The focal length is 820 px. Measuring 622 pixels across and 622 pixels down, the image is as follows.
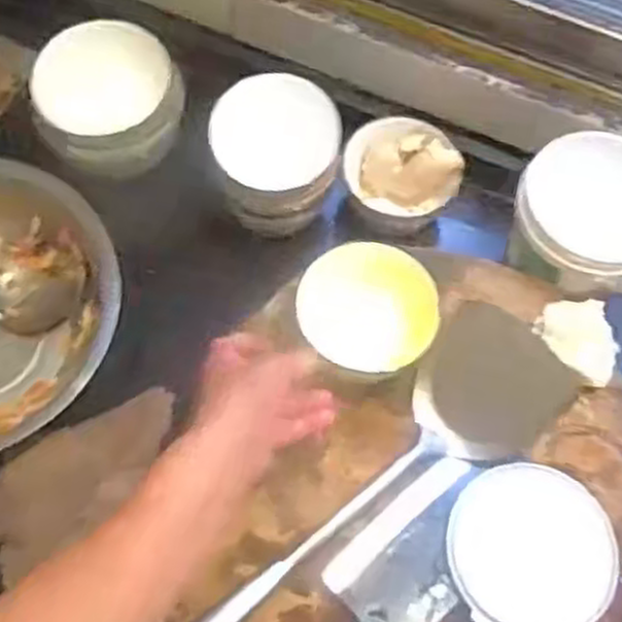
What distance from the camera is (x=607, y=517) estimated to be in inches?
24.11

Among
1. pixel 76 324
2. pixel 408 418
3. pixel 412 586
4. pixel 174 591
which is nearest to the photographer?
pixel 174 591

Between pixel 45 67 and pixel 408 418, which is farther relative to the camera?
pixel 45 67

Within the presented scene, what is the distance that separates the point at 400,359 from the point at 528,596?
197 mm

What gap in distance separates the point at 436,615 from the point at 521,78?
48.6 centimetres

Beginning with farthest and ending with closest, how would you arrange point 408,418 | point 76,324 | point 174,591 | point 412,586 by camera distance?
point 76,324 → point 408,418 → point 412,586 → point 174,591

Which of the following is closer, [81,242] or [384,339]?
[384,339]

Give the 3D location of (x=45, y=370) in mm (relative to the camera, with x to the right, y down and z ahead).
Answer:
(-239, 53, 731)

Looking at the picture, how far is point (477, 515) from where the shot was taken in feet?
1.975

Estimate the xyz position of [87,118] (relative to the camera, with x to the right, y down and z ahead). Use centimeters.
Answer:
(-20.4, -17.4, 75.6)

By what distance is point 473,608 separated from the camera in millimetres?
567

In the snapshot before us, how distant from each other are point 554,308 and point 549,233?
0.076 meters

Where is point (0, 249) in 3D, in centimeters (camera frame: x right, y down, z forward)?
(-29.3, -5.7, 77.4)

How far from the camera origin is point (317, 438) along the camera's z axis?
618 millimetres

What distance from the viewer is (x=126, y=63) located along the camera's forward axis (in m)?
0.751

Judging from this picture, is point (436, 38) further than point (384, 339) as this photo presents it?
Yes

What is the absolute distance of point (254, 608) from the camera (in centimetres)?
57.0

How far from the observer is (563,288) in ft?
2.284

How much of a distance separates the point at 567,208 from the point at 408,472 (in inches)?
10.10

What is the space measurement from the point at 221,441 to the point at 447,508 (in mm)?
211

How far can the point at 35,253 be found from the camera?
2.487ft

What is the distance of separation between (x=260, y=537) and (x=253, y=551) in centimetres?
1.2

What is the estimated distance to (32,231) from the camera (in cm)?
75.5
